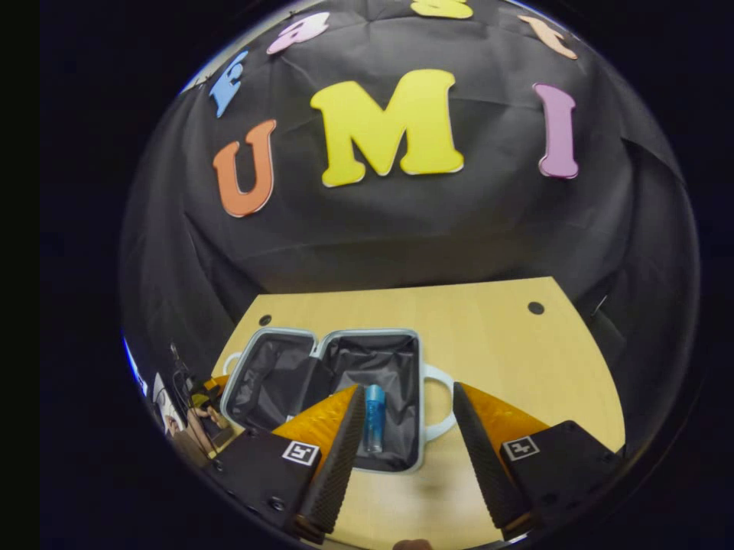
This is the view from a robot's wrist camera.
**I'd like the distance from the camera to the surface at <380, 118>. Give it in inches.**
18.6 inches

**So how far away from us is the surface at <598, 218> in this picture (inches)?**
18.2 inches

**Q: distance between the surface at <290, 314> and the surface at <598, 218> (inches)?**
41.2 inches

